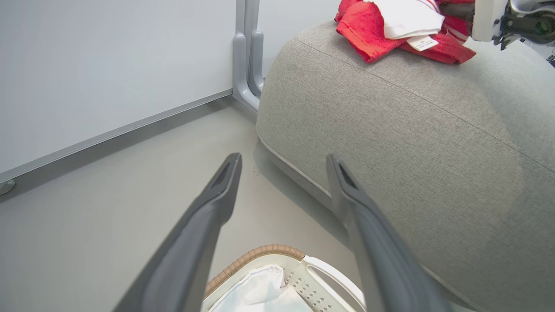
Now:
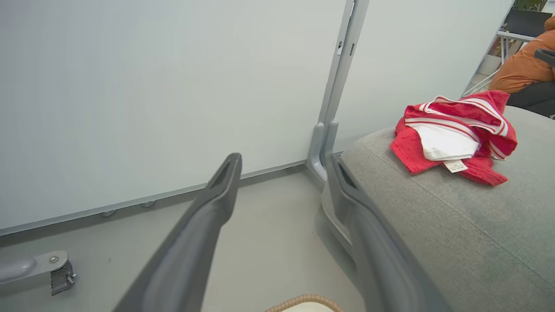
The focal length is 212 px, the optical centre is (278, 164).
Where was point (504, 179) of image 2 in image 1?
[473, 53]
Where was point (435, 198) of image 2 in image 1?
[399, 88]
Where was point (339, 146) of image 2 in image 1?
[269, 68]
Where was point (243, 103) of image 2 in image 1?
out of view
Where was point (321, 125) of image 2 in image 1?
[242, 36]
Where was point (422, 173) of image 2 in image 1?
[380, 60]
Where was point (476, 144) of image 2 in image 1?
[438, 12]
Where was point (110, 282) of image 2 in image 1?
out of view
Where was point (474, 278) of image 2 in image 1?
[452, 176]
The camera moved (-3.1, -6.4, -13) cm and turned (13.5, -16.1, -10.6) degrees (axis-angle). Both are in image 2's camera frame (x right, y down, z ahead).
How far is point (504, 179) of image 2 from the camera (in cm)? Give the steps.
Same point in image 1: (473, 53)
Lens distortion: too large to triangulate
Estimated depth ≈ 34.0 cm
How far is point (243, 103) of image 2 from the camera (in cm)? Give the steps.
Same point in image 1: out of view, so can't triangulate
Estimated depth ≈ 58.5 cm
